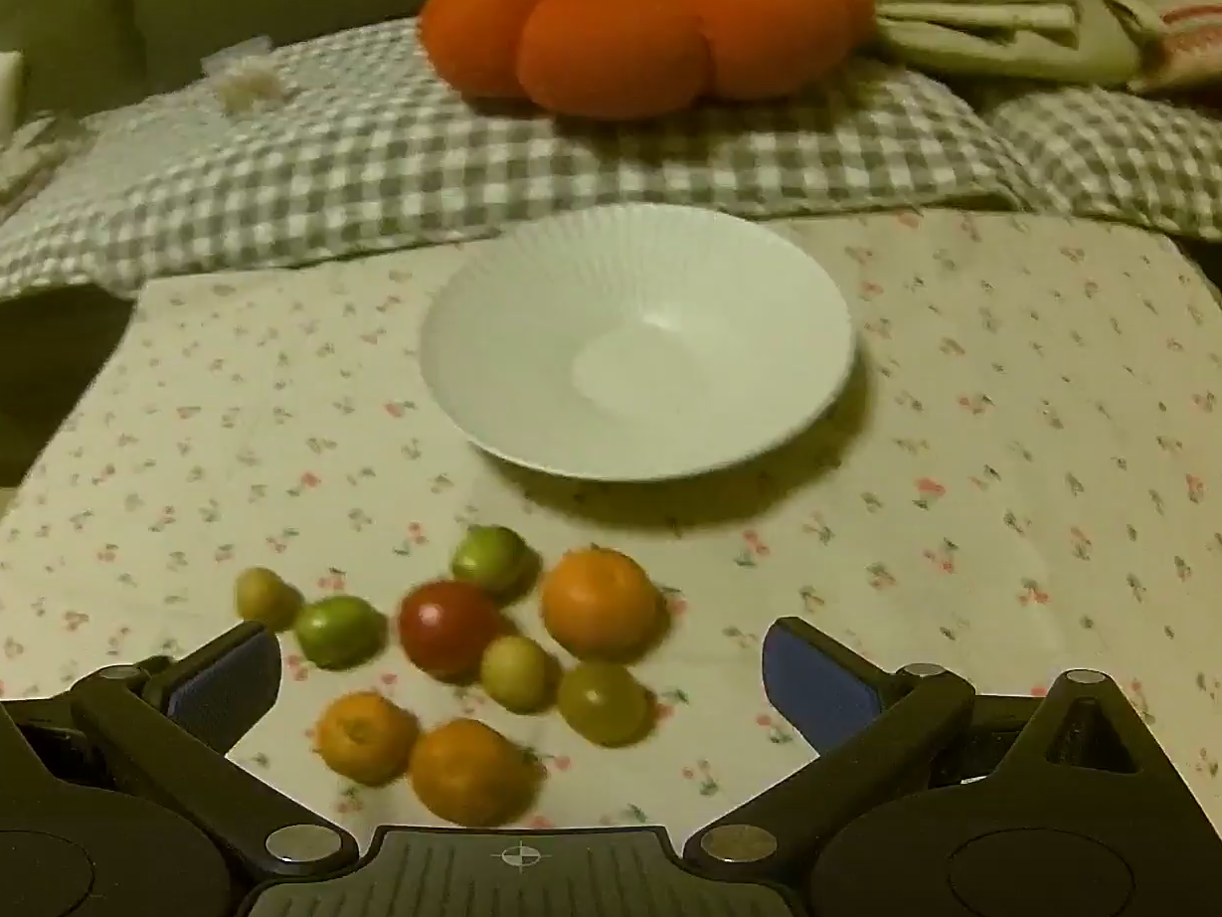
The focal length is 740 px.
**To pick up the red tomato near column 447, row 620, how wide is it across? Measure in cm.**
3.3

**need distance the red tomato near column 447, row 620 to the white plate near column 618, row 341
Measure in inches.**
7.7

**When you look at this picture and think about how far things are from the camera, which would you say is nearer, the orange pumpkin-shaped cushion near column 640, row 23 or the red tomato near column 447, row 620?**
red tomato

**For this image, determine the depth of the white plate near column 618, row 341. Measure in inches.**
15.4

